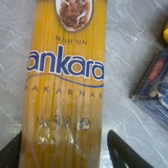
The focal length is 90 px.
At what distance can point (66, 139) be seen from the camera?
0.072 m

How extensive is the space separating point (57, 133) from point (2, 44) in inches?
4.22

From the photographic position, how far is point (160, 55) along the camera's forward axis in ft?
0.417

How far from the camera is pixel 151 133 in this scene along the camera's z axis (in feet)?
0.433

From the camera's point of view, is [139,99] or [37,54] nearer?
[37,54]

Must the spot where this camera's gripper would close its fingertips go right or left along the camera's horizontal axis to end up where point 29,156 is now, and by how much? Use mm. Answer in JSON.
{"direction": "left", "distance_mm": 21}

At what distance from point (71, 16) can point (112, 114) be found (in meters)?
0.109

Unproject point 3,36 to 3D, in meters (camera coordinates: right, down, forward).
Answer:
(-0.091, -0.051, 0.092)

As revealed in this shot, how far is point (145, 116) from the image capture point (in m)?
0.132

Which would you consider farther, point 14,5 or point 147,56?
point 147,56

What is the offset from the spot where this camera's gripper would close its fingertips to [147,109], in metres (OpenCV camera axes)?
(0.085, -0.024, 0.023)

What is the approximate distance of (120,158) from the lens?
8.8 centimetres

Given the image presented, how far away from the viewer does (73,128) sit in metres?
0.074

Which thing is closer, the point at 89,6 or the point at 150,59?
the point at 89,6

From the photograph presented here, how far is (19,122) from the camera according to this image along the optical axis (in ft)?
0.292

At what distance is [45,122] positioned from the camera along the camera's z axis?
0.225ft

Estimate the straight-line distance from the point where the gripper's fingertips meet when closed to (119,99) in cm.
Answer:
7.4

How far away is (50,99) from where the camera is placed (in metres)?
0.072

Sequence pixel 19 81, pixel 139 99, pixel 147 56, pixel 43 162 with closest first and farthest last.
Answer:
pixel 43 162 < pixel 19 81 < pixel 139 99 < pixel 147 56

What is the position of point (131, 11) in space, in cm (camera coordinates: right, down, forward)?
(6.4, -9.4, 14.4)

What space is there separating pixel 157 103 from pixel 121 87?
3.6cm

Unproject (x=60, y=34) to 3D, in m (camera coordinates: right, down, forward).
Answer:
(-0.021, -0.041, 0.080)

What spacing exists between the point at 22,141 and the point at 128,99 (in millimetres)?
121

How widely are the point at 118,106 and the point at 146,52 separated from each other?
8.0 cm

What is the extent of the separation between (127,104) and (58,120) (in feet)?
0.297

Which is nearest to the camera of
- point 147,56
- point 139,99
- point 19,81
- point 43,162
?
point 43,162

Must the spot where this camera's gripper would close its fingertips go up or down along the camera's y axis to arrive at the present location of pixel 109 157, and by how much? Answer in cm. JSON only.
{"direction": "down", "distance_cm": 2.8}
